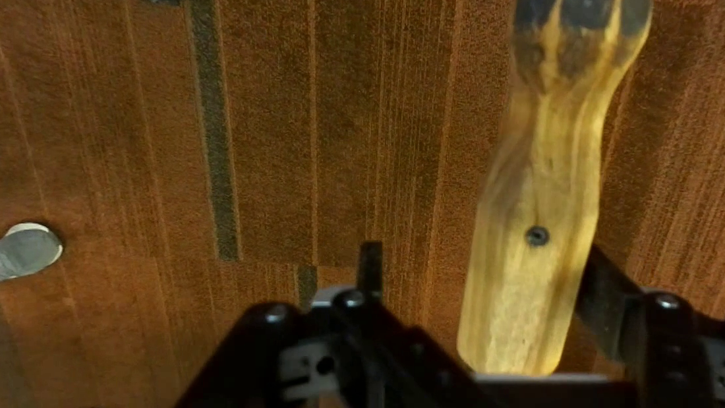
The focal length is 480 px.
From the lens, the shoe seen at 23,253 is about 1.131 m away.
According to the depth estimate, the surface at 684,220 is 1.051 m from the camera.
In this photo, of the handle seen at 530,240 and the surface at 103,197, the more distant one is the surface at 103,197.
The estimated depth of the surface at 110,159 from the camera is 1.067 m.
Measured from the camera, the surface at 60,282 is 1.218 m away.
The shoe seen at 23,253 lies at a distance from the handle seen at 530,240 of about 1.291 m.
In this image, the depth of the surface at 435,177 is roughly 1.047 m.
